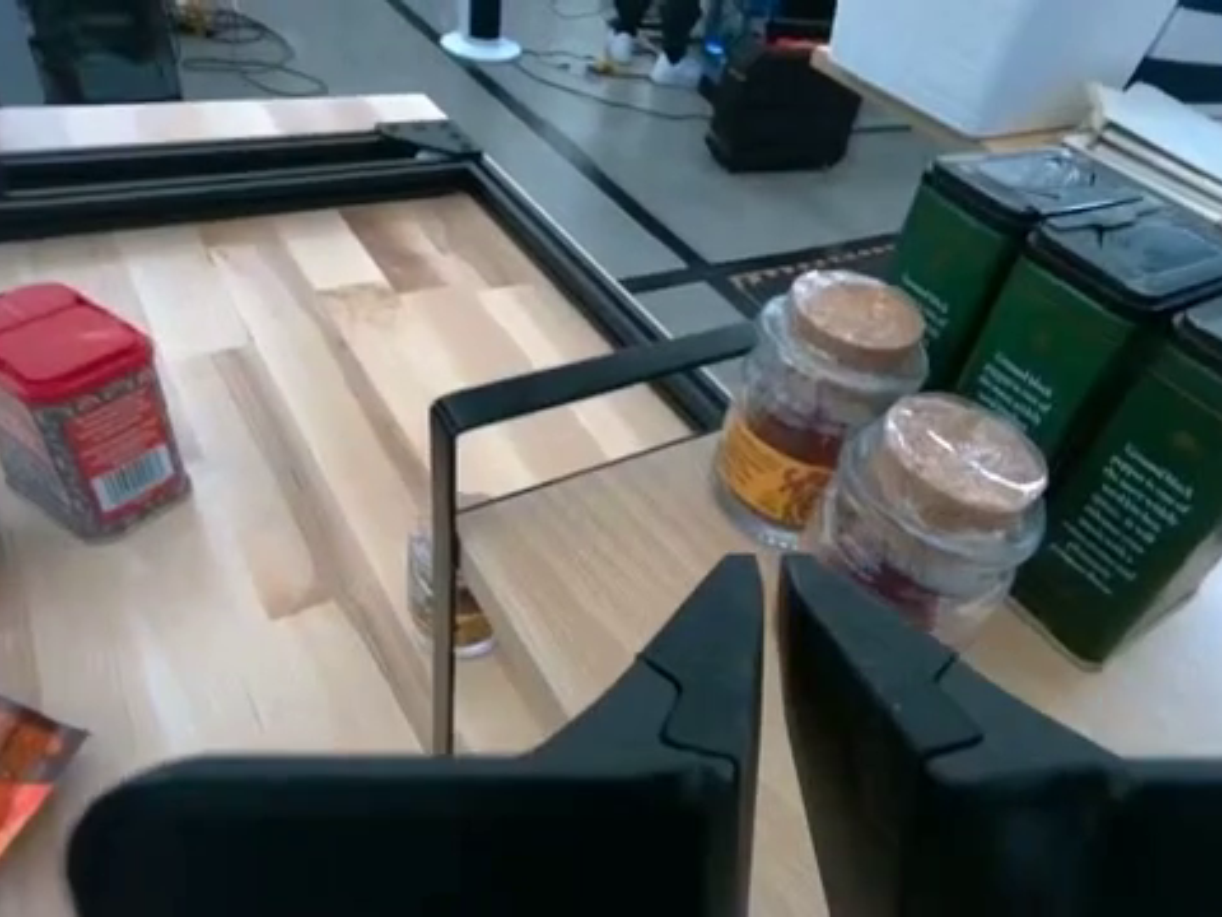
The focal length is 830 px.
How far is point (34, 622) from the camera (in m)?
0.30
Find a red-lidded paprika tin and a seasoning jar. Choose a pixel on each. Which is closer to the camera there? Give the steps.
Red-lidded paprika tin: at (52, 357), depth ≈ 29.4 cm
Seasoning jar: at (838, 357), depth ≈ 17.5 cm
Depths: 17.5 < 29.4
Closer: seasoning jar
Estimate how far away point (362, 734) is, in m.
0.30
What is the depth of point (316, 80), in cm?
263.1
